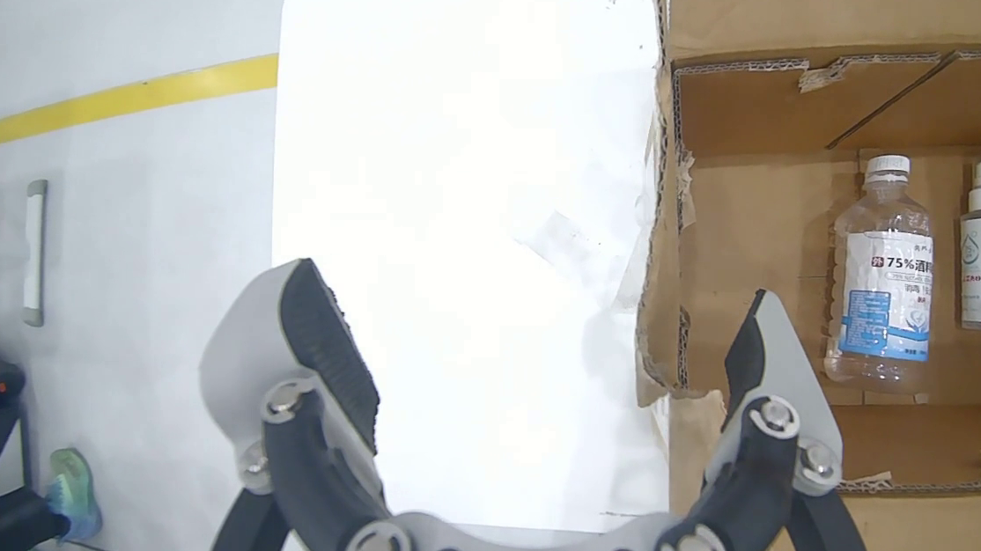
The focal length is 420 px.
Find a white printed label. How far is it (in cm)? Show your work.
Pixel: (886, 309)
Opposite edges: (883, 356), (892, 231)
Size in pixels = sqrt((892 - 883)^2 + (356 - 231)^2) = 125 px
Physical size: about 9.2 cm
Depth = focal length * physical size / size in pixels = 420 * 9.2 / 125 = 30.9 cm
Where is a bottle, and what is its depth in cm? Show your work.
Pixel: (882, 238)
Opposite edges: (874, 390), (890, 154)
Size in pixels = sqrt((890 - 874)^2 + (390 - 154)^2) = 237 px
Physical size: about 18.2 cm
Depth = focal length * physical size / size in pixels = 420 * 18.2 / 237 = 32.3 cm
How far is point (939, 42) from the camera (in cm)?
21.0
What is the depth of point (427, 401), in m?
0.409
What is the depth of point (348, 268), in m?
0.430
